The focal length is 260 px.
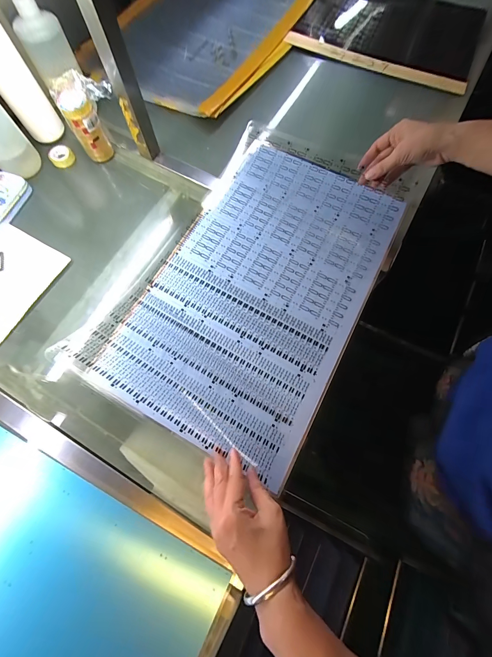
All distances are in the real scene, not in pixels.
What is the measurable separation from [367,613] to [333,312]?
1.154 m

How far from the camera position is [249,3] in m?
0.690

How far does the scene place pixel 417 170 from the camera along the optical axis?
42.9 centimetres

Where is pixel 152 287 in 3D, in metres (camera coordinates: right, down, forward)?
(-0.156, -0.068, 0.438)

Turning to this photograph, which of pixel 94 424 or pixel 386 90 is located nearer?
pixel 94 424

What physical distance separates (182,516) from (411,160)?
609 millimetres

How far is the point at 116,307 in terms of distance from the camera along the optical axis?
41.3cm

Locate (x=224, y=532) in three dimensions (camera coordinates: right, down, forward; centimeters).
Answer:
(-2.1, 19.6, 25.4)

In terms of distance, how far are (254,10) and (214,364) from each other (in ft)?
3.050

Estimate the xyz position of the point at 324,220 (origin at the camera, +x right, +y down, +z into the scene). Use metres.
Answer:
(0.141, -0.193, 0.473)

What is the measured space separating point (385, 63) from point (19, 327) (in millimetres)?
930

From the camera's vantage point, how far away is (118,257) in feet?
1.529

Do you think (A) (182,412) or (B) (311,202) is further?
(B) (311,202)

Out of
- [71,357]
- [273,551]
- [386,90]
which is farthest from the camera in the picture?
[386,90]

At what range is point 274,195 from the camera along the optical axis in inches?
19.38

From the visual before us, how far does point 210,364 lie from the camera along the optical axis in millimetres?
396

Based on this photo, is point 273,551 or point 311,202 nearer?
point 273,551

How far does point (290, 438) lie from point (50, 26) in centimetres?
77.9

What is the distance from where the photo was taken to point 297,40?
633mm

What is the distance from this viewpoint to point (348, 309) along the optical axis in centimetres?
42.7

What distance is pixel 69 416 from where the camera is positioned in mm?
380

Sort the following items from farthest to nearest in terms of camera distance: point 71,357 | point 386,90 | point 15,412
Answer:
point 386,90, point 15,412, point 71,357

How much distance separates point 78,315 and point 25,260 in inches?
5.89
